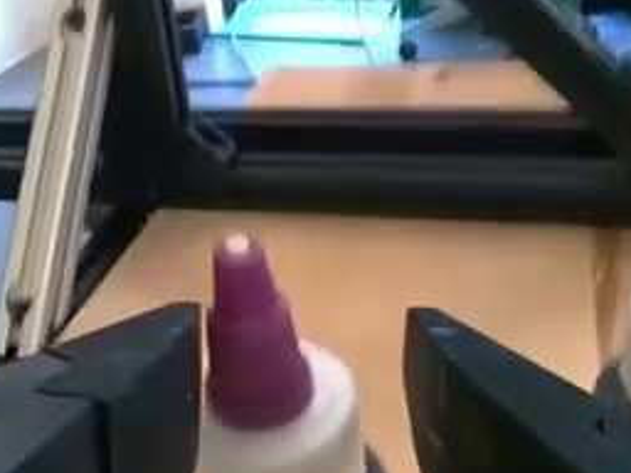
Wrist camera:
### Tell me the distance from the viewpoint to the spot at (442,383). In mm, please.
Estimated at 92 mm.

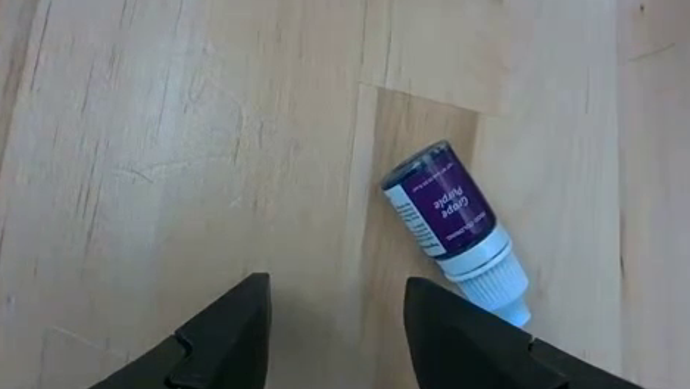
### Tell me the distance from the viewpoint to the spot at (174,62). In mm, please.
Estimated at 111 mm.

